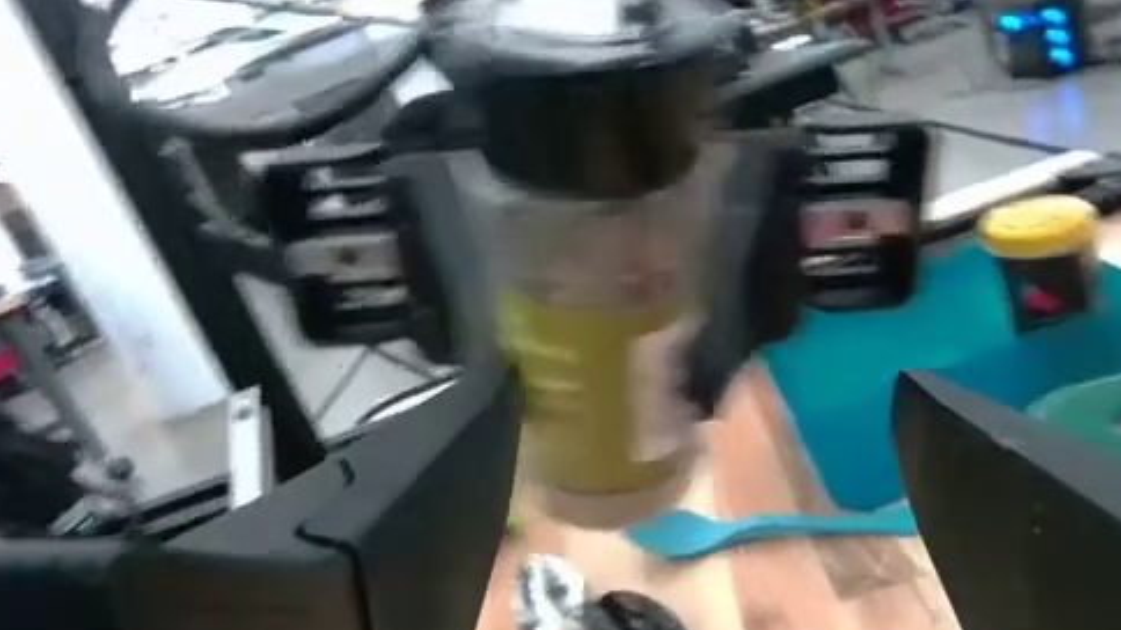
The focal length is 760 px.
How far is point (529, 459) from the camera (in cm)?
15.1
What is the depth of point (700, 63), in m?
0.109
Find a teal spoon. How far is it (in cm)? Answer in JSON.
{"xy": [677, 533], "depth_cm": 40.5}
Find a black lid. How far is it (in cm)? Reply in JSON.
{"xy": [575, 56], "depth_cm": 10.4}
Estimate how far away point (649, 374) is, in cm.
13.4
